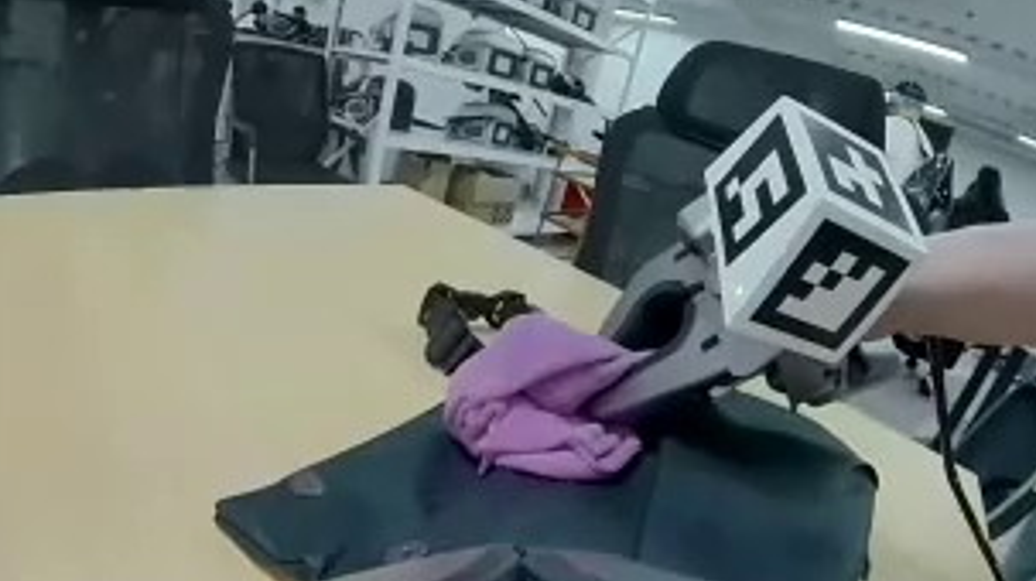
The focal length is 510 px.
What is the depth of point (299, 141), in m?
2.301
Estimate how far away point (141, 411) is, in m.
0.278
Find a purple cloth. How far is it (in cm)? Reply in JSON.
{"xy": [518, 394], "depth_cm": 29.4}
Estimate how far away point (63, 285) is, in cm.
37.5
